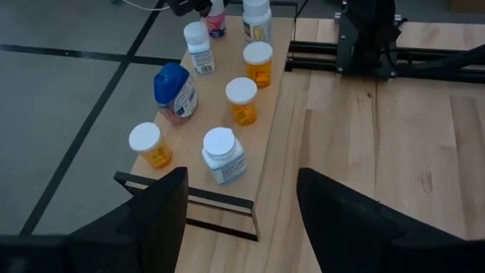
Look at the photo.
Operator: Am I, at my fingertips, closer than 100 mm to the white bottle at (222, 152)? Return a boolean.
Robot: False
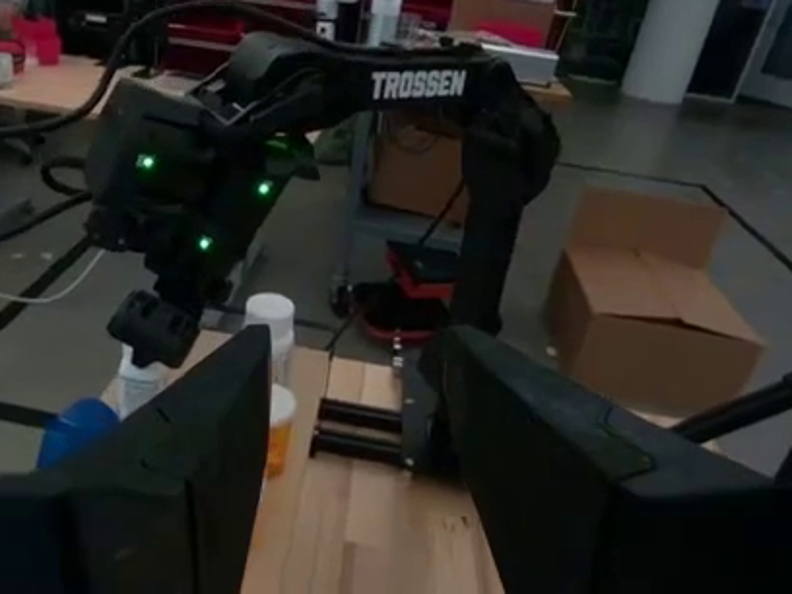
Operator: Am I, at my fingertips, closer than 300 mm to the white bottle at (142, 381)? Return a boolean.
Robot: False
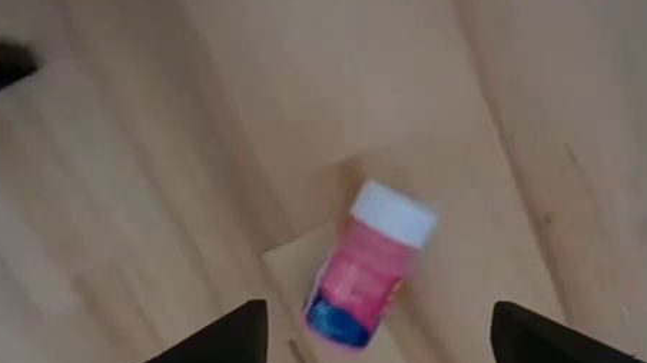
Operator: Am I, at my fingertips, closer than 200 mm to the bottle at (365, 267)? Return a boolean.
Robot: True
